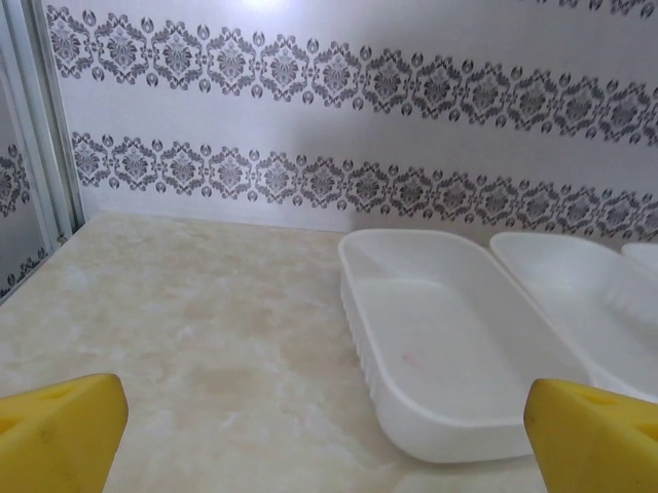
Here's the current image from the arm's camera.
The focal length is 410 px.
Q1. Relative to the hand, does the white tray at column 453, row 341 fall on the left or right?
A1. right

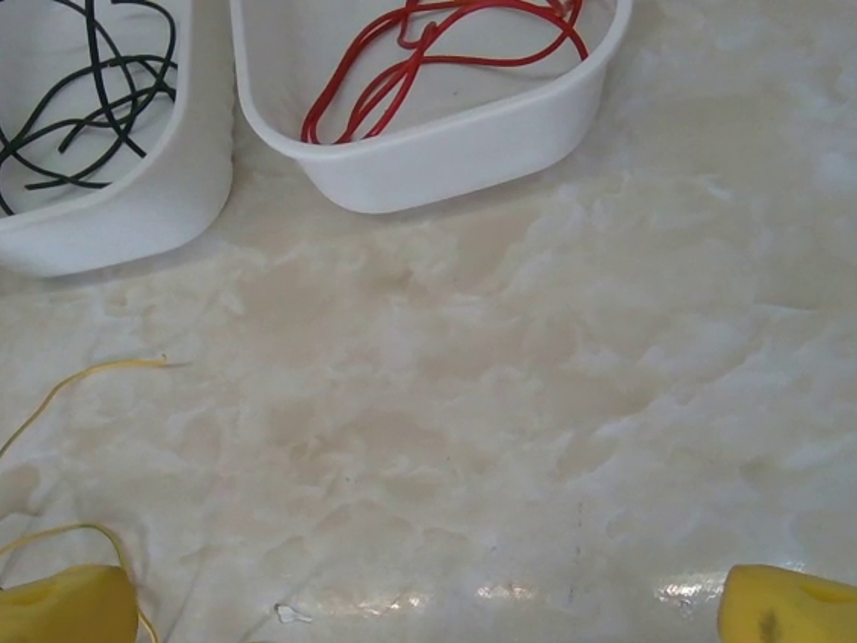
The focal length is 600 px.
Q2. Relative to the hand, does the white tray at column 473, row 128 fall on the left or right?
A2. right

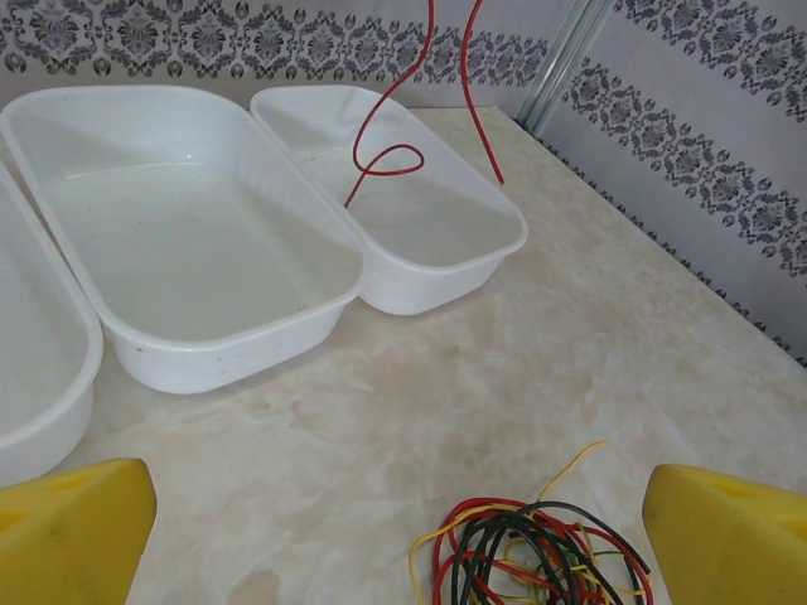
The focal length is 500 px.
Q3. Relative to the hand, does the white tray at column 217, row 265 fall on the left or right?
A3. left

